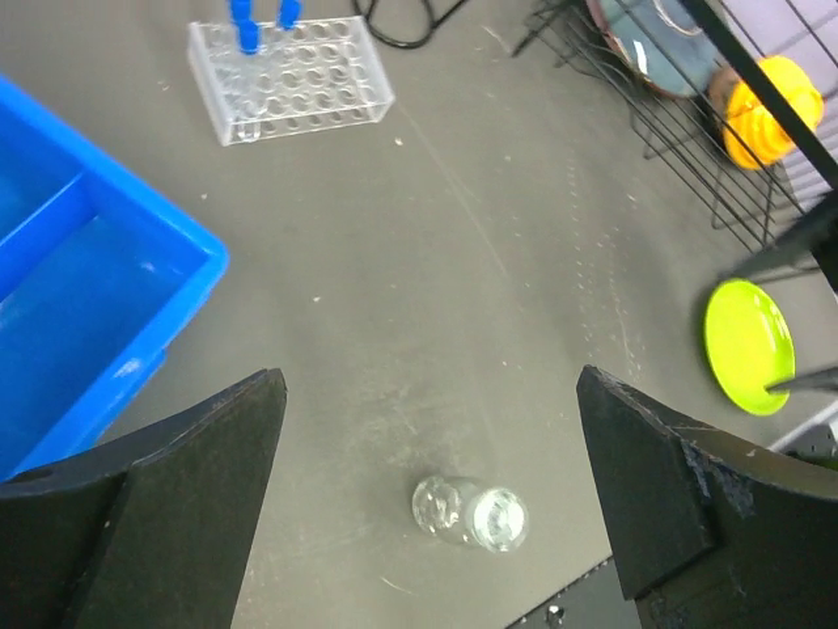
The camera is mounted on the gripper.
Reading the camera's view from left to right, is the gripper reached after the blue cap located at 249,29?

Yes.

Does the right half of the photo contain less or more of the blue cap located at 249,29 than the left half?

Less.

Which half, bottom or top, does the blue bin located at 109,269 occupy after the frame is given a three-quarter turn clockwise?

Bottom.

